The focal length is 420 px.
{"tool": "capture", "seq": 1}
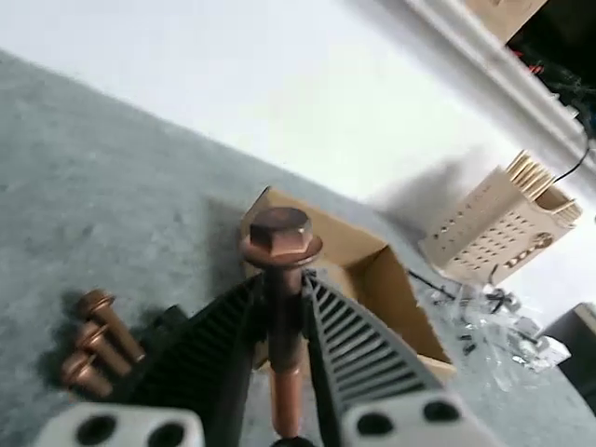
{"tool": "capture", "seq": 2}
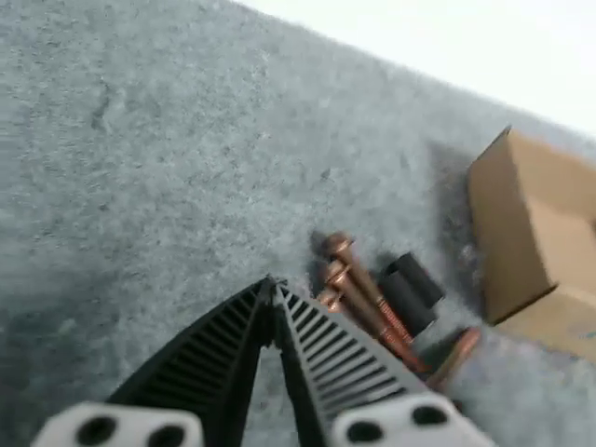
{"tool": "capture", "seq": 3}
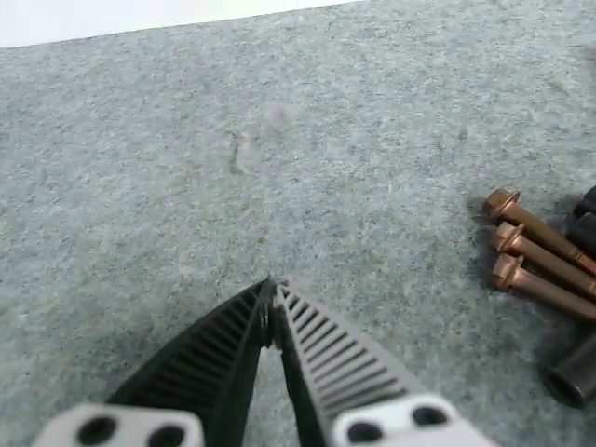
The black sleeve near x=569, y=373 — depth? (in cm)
Approx. 14.8cm.

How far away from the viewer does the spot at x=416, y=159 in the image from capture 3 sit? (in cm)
Approx. 23.8cm.

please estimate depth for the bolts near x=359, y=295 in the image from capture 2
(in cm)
Approx. 21.2cm.

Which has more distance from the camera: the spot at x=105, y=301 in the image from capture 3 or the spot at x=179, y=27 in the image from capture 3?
The spot at x=179, y=27 in the image from capture 3.

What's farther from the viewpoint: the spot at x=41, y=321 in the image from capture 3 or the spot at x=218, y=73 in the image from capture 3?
The spot at x=218, y=73 in the image from capture 3.

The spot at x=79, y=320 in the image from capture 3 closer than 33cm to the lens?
Yes.

